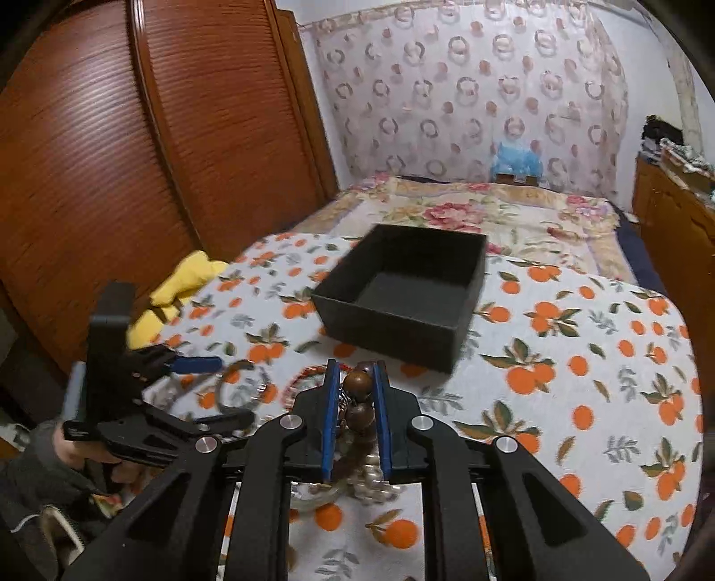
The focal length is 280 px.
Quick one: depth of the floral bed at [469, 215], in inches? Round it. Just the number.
40

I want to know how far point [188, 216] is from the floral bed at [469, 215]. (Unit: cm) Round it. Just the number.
108

